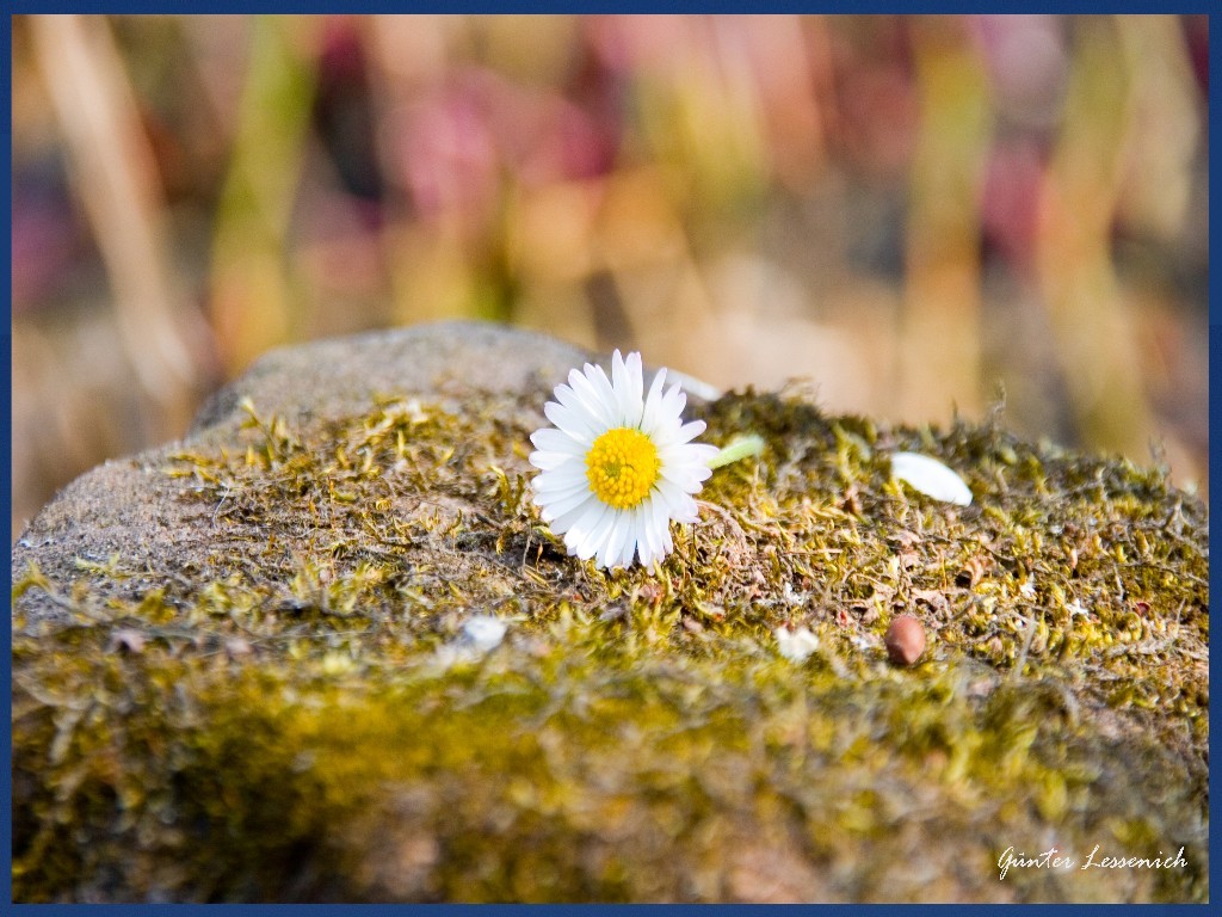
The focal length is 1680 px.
How much farther from the camera is the white daisy flower at <618, 463> than the point at <500, 718>, in inches?
0.9
Between the point at <222, 625> and the white daisy flower at <618, 463>, what's the distance, in inches?
1.7
Compared with the point at <650, 736>, is the point at <715, 572> farther from the camera? True or false?
True
I'm checking: the point at <222, 625> further than 3 inches from the camera? True or false?
True
how far is it the point at <650, 736> to the point at <715, 572>
[inches]
1.2
